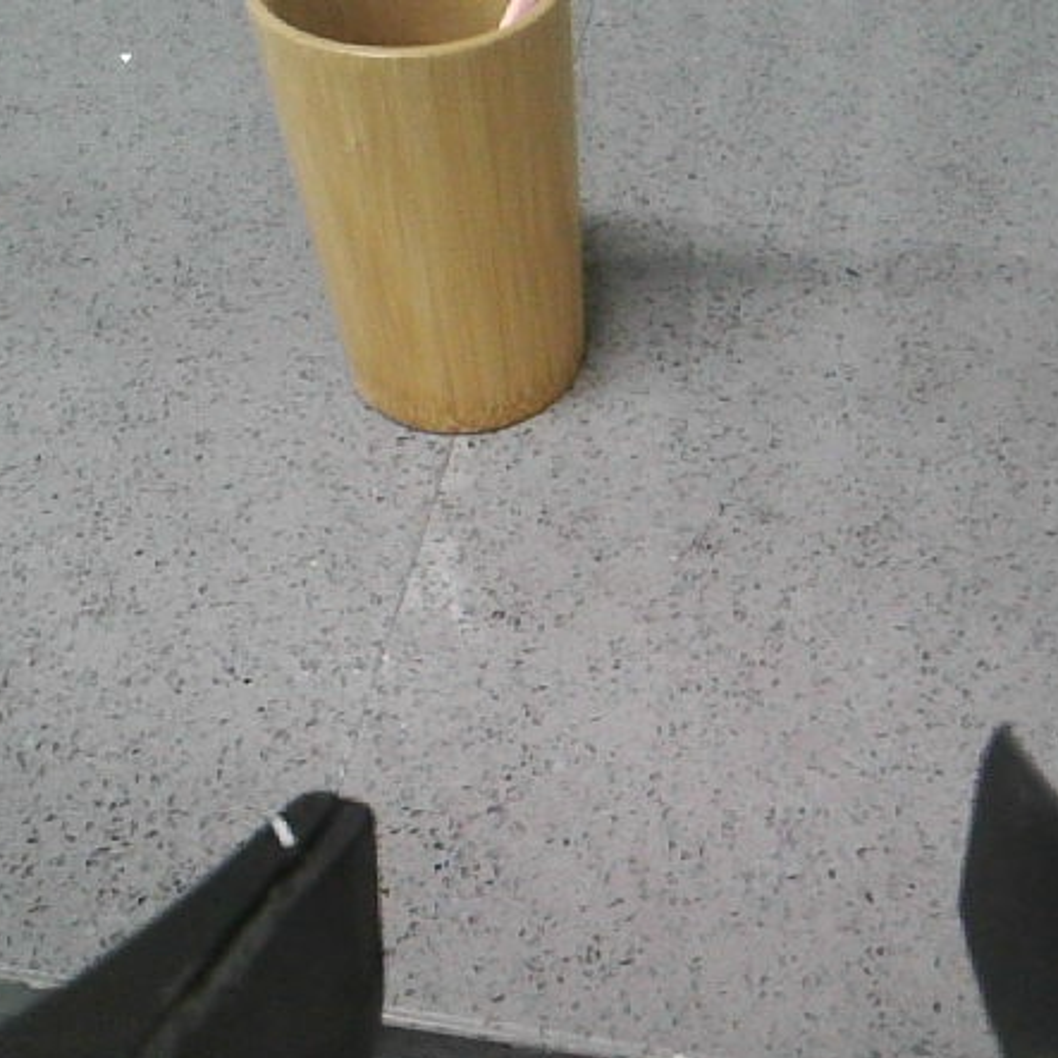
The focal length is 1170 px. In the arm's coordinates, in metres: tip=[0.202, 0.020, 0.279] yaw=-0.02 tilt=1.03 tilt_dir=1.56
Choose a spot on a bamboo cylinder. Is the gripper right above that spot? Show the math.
Bamboo cylinder: pixel (423, 113)
Going straight down, the gripper lands: below the picture
Gap right in the picture ≈ -0.056 m
Gap up in the picture ≈ 0.210 m
Picture right, in the arm's axes = (cos(yaw), sin(yaw)) = (cos(-0.02), sin(-0.02)) = (1.000, -0.020)
Picture up, in the arm's axes = (-sin(yaw), cos(yaw)) = (0.020, 1.000)
Move = gap right × picture right + gap up × picture up = -0.056 × (1.000, -0.020) + 0.210 × (0.020, 1.000) = (-0.052, 0.211) m
New position = tip + move = (0.202, 0.020) + (-0.052, 0.211) = (0.150, 0.231) m
Distance to move = √((-0.052)² + 0.211²) = 0.217 m
Lined up (within 0.02 m)? 0.217 ≥ 0.02, so no
